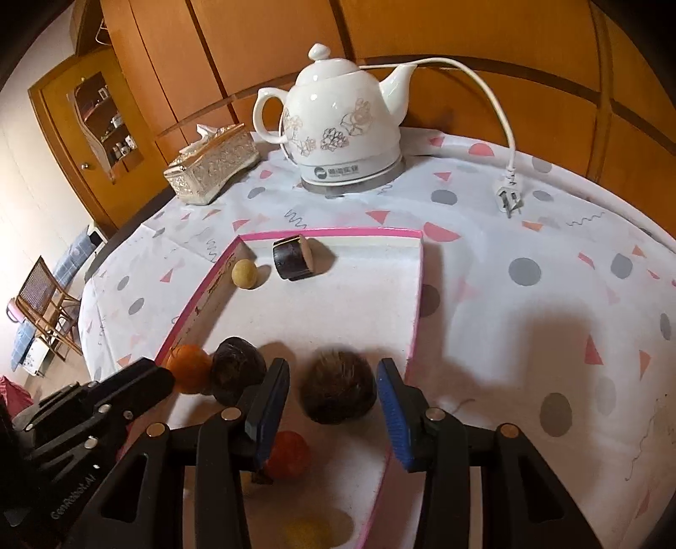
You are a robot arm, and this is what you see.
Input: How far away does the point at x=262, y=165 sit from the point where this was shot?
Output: Roughly 17.6 in.
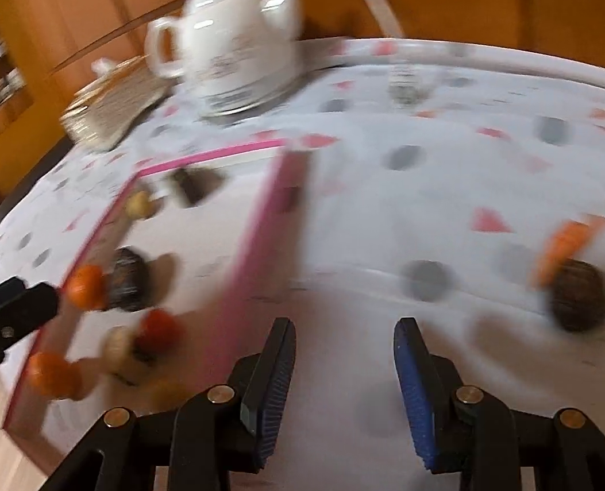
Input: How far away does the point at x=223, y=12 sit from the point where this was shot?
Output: Roughly 12.9 in.
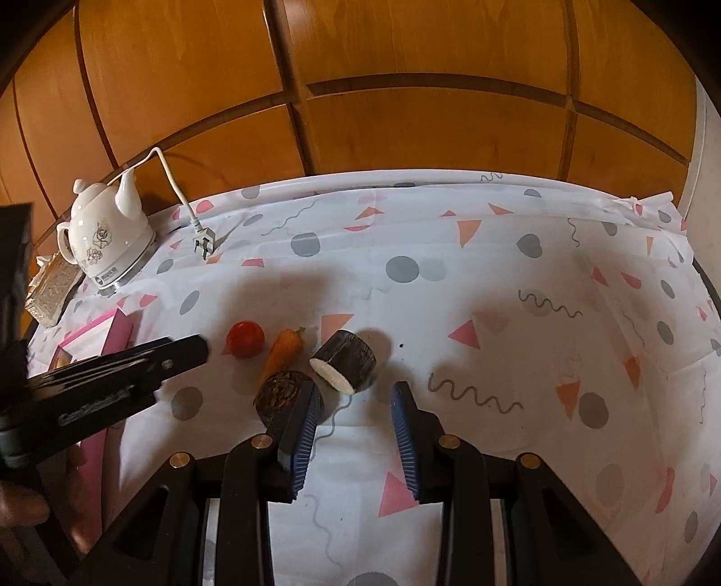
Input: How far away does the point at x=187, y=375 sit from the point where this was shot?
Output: Roughly 7.7 in.
